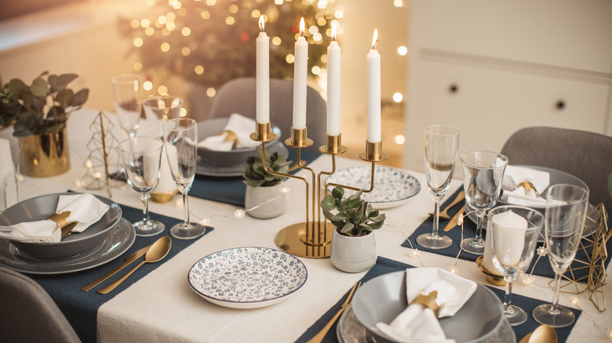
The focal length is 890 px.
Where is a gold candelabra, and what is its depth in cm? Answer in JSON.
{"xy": [319, 226], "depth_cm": 161.3}
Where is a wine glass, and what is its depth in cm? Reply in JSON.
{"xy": [561, 245], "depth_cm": 132.1}
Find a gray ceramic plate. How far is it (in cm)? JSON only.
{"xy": [224, 156], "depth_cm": 190.3}
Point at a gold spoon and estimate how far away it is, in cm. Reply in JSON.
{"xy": [148, 258], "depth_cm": 155.6}
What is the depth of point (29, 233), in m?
1.53
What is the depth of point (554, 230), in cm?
131.5
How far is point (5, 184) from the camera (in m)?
1.75
